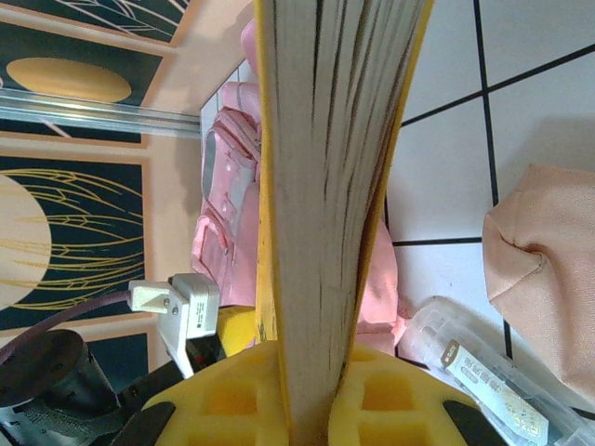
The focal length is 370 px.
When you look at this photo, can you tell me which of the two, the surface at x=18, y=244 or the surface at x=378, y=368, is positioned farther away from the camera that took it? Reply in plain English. It's the surface at x=18, y=244.
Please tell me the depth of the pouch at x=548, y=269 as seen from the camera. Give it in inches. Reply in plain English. It's roughly 7.5 in from the lens.
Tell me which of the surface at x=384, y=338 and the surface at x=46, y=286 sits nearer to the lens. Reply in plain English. The surface at x=384, y=338 is nearer.
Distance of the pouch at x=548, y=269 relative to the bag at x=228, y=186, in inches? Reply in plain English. Just about 15.4 in.
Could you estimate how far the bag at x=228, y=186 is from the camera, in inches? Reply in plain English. Estimated at 19.7 in.
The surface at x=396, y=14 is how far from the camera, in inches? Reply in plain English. The depth is 2.1 in.
